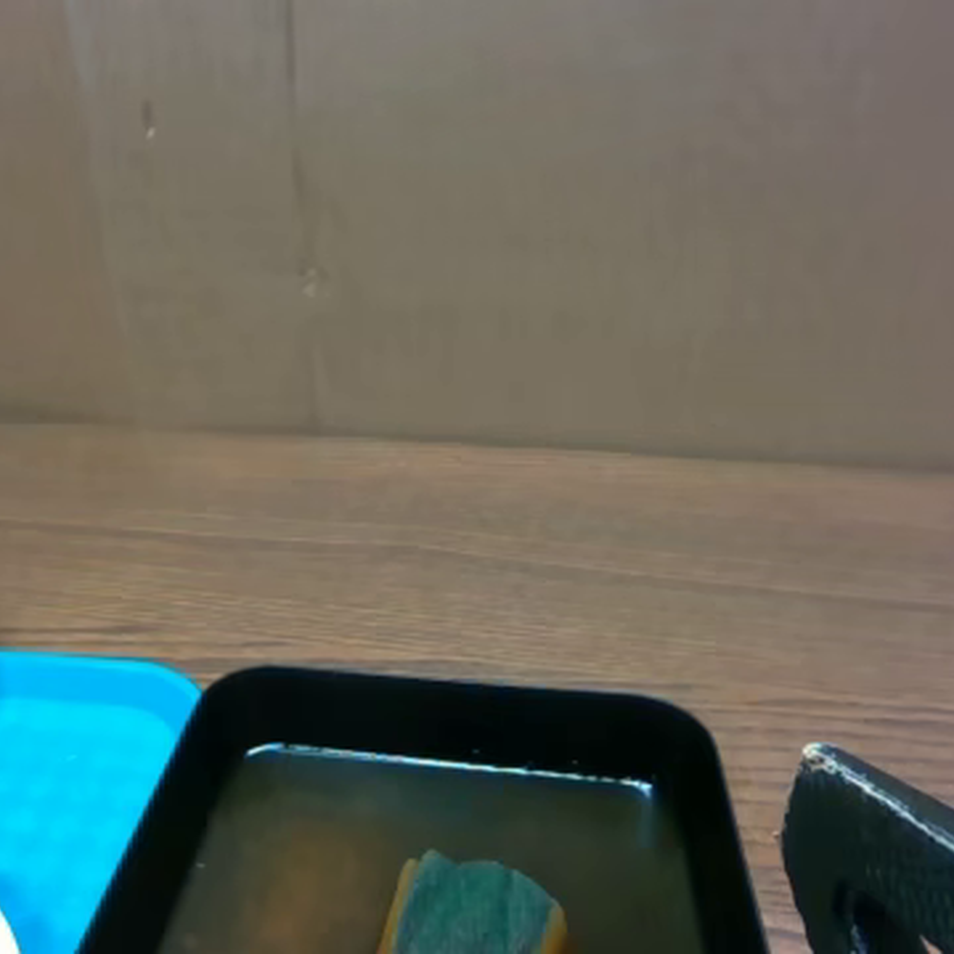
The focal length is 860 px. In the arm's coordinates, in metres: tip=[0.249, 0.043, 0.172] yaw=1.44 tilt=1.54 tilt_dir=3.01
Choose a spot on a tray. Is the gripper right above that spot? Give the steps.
Tray: at (343, 769)
Spot straight below the gripper: below the image
Error right in the image ≈ -0.015 m
Error up in the image ≈ 0.184 m
Image right, in the arm's axes = (cos(yaw), sin(yaw)) = (cos(1.44), sin(1.44)) = (0.130, 0.991)
Image up, in the arm's axes = (-sin(yaw), cos(yaw)) = (-0.991, 0.130)
Move = error right * image right + error up * image up = -0.015 * (0.130, 0.991) + 0.184 * (-0.991, 0.130) = (-0.184, 0.009) m
Goal = tip + move = (0.249, 0.043) + (-0.184, 0.009) = (0.065, 0.052) m
Distance to move = sqrt((-0.184)^2 + 0.009^2) = 0.184 m
Lined up (within 0.02 m)? 0.184 >= 0.02, so no
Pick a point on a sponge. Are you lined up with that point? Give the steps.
Sponge: at (473, 910)
Spot straight below the gripper: below the image
Error right in the image ≈ 0.029 m
Error up in the image ≈ 0.110 m
Image right, in the arm's axes = (cos(yaw), sin(yaw)) = (cos(1.44), sin(1.44)) = (0.130, 0.991)
Image up, in the arm's axes = (-sin(yaw), cos(yaw)) = (-0.991, 0.130)
Move = error right * image right + error up * image up = 0.029 * (0.130, 0.991) + 0.110 * (-0.991, 0.130) = (-0.105, 0.043) m
Goal = tip + move = (0.249, 0.043) + (-0.105, 0.043) = (0.144, 0.086) m
Distance to move = sqrt((-0.105)^2 + 0.043^2) = 0.113 m
Lined up (within 0.02 m)? 0.113 >= 0.02, so no
